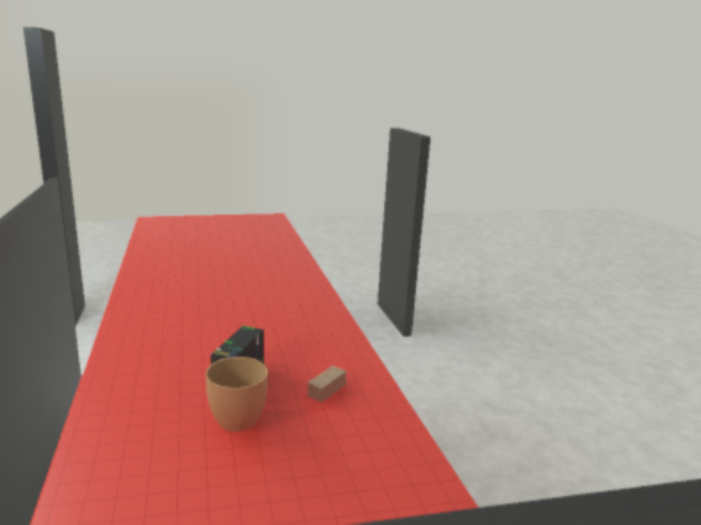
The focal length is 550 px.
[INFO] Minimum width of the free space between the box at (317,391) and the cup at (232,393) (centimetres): 8.5
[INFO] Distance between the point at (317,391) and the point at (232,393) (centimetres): 17.0
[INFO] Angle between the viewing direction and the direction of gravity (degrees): 71
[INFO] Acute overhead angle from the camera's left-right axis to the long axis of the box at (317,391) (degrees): 57
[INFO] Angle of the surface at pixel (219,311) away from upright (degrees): 90
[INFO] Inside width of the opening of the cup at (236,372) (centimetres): 8.7
